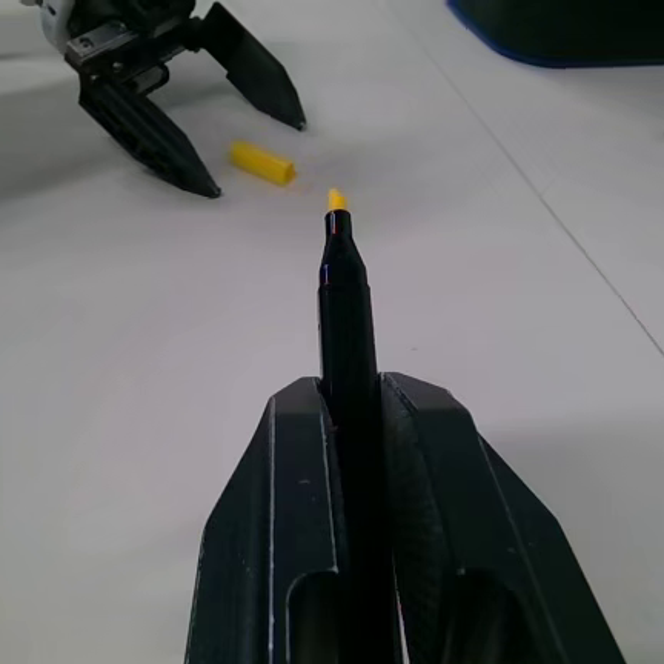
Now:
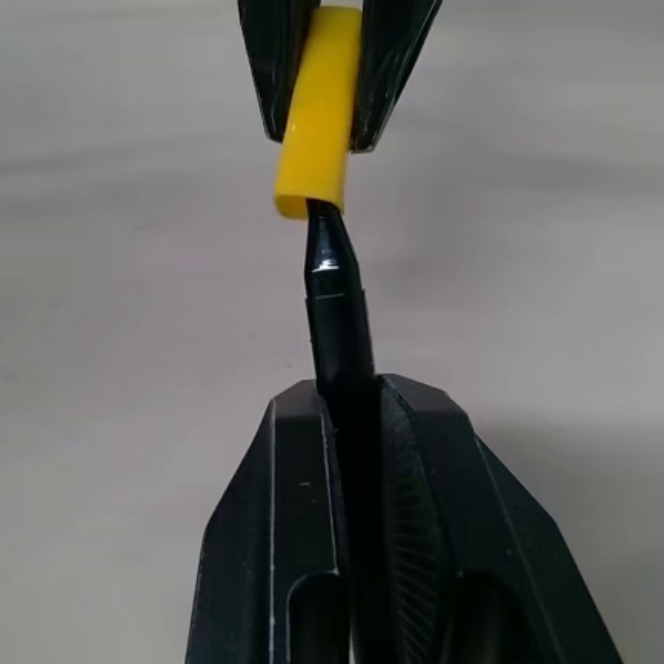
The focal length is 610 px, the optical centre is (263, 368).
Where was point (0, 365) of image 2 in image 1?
out of view
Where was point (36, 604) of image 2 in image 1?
out of view
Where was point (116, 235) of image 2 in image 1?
out of view
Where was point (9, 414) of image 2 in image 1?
out of view
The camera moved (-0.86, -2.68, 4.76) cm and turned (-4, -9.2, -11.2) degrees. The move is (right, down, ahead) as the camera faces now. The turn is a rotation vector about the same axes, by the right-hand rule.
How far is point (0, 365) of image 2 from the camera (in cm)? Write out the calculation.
In image 1: out of view, so can't triangulate
Depth by eye ~ 18.3 cm
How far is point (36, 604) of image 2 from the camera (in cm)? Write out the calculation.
In image 1: out of view, so can't triangulate
Depth by eye ~ 14.2 cm
